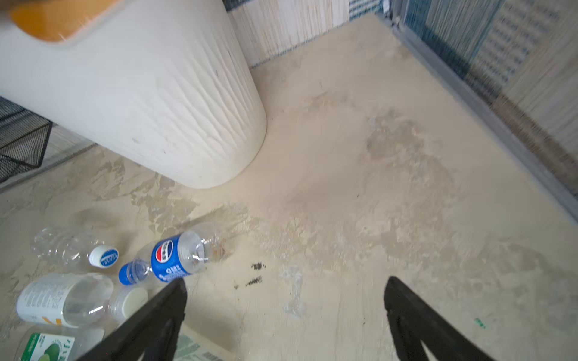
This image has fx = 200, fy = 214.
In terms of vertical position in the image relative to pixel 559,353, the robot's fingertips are further up.
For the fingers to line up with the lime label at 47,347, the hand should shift 13.1 inches left.
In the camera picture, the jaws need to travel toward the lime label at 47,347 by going down.
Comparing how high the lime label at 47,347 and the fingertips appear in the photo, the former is lower.
